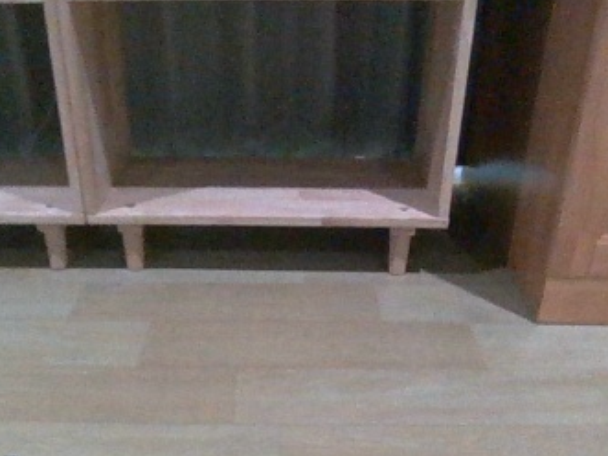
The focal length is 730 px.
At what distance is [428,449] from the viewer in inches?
34.90

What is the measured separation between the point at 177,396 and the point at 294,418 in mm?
164

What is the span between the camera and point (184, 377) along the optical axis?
1.002m

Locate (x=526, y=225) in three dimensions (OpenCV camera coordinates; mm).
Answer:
(349, -2, 1181)

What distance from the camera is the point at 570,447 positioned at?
0.891m

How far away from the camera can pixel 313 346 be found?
107.5 cm

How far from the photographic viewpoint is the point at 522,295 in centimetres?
120.5

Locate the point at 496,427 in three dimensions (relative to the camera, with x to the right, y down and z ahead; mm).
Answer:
(246, 255, 924)

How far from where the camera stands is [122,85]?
132.2cm

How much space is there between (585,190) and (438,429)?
0.400 m

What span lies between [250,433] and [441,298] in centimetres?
43.7

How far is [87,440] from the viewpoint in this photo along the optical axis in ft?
2.900

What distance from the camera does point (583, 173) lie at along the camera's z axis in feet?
3.419

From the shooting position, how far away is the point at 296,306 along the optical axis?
46.18 inches

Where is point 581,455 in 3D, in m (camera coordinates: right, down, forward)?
(0.338, 0.277, 0.882)

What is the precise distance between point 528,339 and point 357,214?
0.338 meters

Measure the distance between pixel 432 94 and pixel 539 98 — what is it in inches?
7.20
